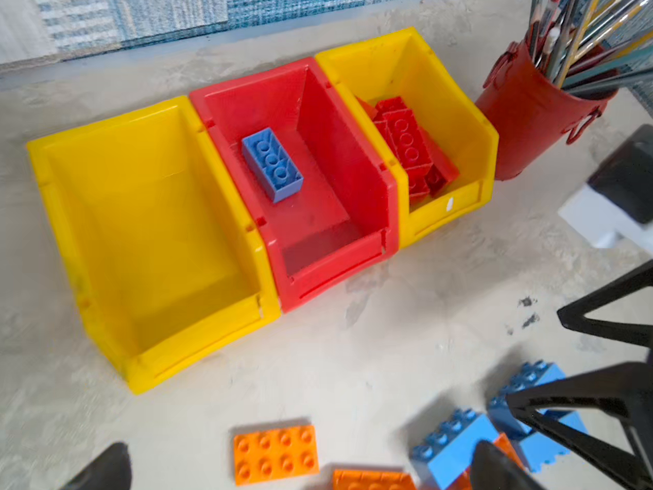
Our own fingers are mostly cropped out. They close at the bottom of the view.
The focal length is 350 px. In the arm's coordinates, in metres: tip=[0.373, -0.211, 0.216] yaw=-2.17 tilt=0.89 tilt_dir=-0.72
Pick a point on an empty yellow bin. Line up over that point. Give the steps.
Empty yellow bin: at (145, 216)
Spot straight below the gripper: (259, 433)
Gap right in the image ≈ -0.111 m
Gap up in the image ≈ 0.170 m
Image right, in the arm's axes = (cos(yaw), sin(yaw)) = (cos(-2.17), sin(-2.17)) = (-0.564, -0.826)
Image up, in the arm's axes = (-sin(yaw), cos(yaw)) = (0.826, -0.564)
Move = gap right · image right + gap up · image up = -0.111 · (-0.564, -0.826) + 0.170 · (0.826, -0.564) = (0.203, -0.004) m
New position = tip + move = (0.373, -0.211) + (0.203, -0.004) = (0.576, -0.215) m
Distance to move = √(0.203² + (-0.004)²) = 0.203 m
Lined up already (within 0.02 m)? 0.203 ≥ 0.02, so no
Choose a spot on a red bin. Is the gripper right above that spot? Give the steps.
Red bin: at (333, 131)
Spot straight below the gripper: (259, 433)
Gap right in the image ≈ 0.055 m
Gap up in the image ≈ 0.237 m
Image right, in the arm's axes = (cos(yaw), sin(yaw)) = (cos(-2.17), sin(-2.17)) = (-0.564, -0.826)
Image up, in the arm's axes = (-sin(yaw), cos(yaw)) = (0.826, -0.564)
Move = gap right · image right + gap up · image up = 0.055 · (-0.564, -0.826) + 0.237 · (0.826, -0.564) = (0.165, -0.179) m
New position = tip + move = (0.373, -0.211) + (0.165, -0.179) = (0.538, -0.390) m
Distance to move = √(0.165² + (-0.179)²) = 0.243 m
Lined up (within 0.02 m)? 0.243 ≥ 0.02, so no
